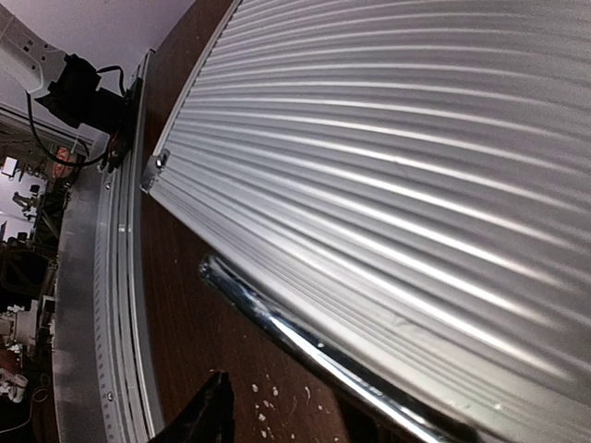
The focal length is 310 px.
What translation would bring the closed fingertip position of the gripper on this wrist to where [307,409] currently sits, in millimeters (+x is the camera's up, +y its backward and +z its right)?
(-23, -20, 2)

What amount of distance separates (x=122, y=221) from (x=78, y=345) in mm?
221

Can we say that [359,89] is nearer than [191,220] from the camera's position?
Yes

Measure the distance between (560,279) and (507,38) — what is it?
0.096 m

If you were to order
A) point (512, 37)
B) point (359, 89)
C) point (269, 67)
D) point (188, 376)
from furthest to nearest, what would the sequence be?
point (269, 67)
point (188, 376)
point (359, 89)
point (512, 37)

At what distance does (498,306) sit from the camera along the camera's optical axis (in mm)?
80

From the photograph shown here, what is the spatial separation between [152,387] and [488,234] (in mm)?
234

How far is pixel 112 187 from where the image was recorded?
14.74 inches

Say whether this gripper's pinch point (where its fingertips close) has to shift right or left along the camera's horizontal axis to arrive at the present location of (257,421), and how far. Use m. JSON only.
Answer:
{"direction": "left", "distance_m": 0.022}

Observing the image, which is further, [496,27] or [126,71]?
[126,71]

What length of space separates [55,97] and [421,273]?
0.458 meters

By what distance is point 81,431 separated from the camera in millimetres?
304

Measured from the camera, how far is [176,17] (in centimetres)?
49.7

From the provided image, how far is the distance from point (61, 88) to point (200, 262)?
0.352m

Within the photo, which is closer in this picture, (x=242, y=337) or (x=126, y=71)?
(x=242, y=337)

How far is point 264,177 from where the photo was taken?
0.526 ft

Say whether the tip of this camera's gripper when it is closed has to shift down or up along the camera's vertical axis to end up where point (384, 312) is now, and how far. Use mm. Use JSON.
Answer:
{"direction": "up", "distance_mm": 22}

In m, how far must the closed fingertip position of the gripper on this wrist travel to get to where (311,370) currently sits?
0.022

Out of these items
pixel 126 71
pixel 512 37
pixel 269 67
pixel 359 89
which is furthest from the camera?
pixel 126 71

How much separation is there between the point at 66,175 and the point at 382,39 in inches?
32.57

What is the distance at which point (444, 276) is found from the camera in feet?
0.306

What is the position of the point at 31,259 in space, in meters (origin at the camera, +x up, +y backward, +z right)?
(-0.347, -2.003, -2.320)

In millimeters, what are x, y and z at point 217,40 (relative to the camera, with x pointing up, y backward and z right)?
(183, -277, -84)

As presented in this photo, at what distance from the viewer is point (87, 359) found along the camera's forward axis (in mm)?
312

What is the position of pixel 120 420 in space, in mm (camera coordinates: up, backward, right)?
(-185, -215, -166)

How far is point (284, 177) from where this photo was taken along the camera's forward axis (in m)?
0.151

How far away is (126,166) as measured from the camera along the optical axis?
35.9 centimetres
